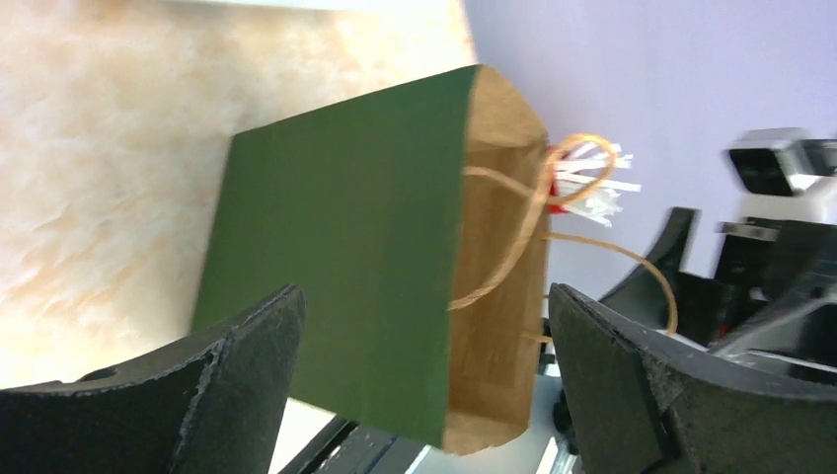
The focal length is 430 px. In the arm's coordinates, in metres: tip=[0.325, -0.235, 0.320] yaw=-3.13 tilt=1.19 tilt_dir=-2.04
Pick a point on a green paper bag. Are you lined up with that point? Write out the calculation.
Green paper bag: at (355, 217)
Where the gripper would land, going straight down: (144, 282)
Error right in the image ≈ 0.054 m
Error up in the image ≈ 0.041 m
Image right, in the arm's axes = (cos(yaw), sin(yaw)) = (cos(-3.13), sin(-3.13)) = (-1.000, -0.012)
Image up, in the arm's axes = (-sin(yaw), cos(yaw)) = (0.012, -1.000)
Move = error right * image right + error up * image up = 0.054 * (-1.000, -0.012) + 0.041 * (0.012, -1.000) = (-0.054, -0.042) m
New position = tip + move = (0.325, -0.235) + (-0.054, -0.042) = (0.271, -0.277) m
Length of the move = sqrt((-0.054)^2 + (-0.042)^2) = 0.068 m
Lined up (within 0.02 m)? 0.068 >= 0.02, so no
